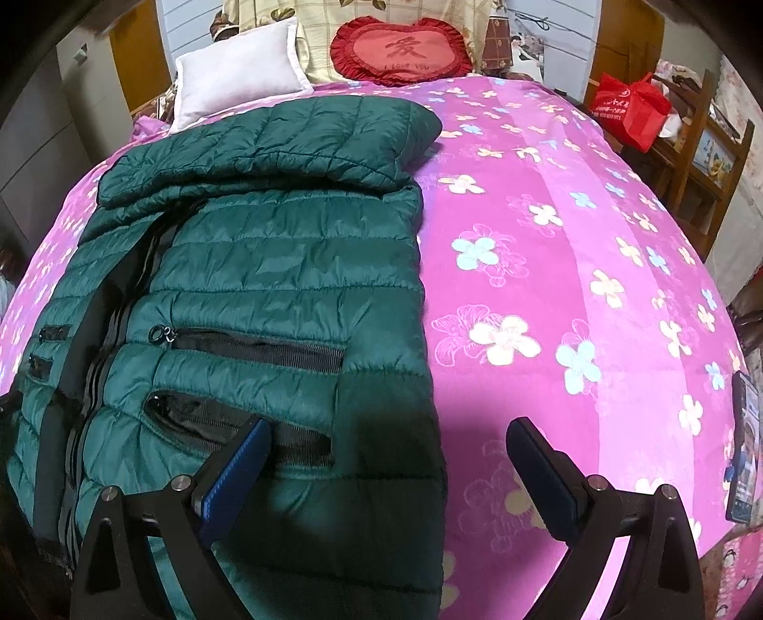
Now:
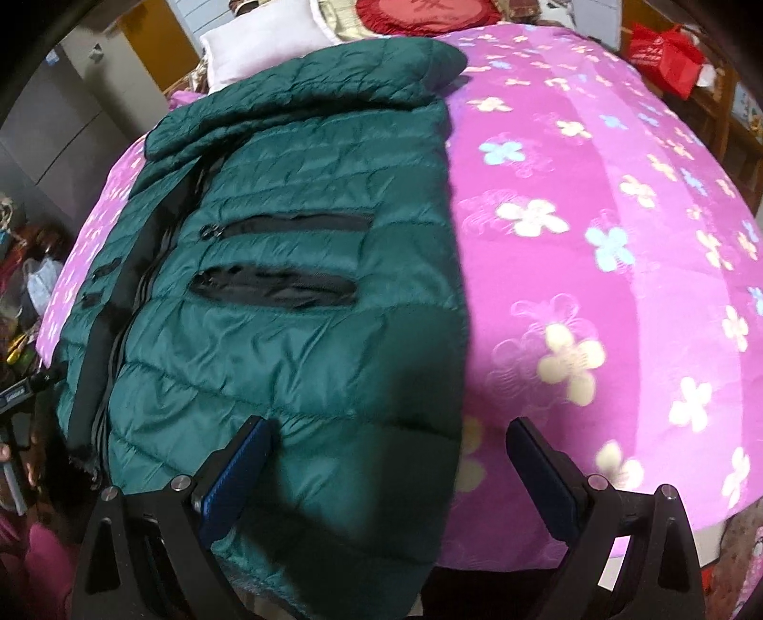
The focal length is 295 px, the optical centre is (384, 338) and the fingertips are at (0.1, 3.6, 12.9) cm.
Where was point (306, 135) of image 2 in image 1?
[266, 216]
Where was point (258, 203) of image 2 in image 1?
[214, 310]
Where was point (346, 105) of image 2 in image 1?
[312, 181]
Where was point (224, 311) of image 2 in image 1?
[191, 460]
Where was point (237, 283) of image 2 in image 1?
[201, 420]
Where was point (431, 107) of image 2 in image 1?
[405, 193]
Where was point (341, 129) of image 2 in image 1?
[305, 216]
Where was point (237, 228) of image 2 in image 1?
[191, 341]
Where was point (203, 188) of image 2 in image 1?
[153, 264]
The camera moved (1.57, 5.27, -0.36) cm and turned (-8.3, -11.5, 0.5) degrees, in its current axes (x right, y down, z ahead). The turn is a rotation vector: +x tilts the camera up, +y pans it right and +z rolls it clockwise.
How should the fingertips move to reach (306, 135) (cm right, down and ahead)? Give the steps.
In image 1: (266, 216)
Lens distortion: too large to triangulate
Estimated depth ≈ 20.5 cm
Right of the camera ≈ -6.8 cm
Down from the camera ≈ -17.7 cm
Offset = (right, down, depth) - fingertips = (-6.8, -17.7, 20.5) - (0.1, 3.6, 12.9) = (-6.9, -21.3, 7.6) cm
Would the fingertips close on that exact spot? no
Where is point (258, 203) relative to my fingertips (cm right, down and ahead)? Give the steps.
In image 1: (214, 310)
Lens distortion: too large to triangulate
Estimated depth ≈ 17.3 cm
Right of the camera ≈ -8.6 cm
Down from the camera ≈ -9.2 cm
Offset = (right, down, depth) - fingertips = (-8.6, -9.2, 17.3) - (0.1, 3.6, 12.9) = (-8.7, -12.8, 4.4) cm
Would the fingertips close on that exact spot? no
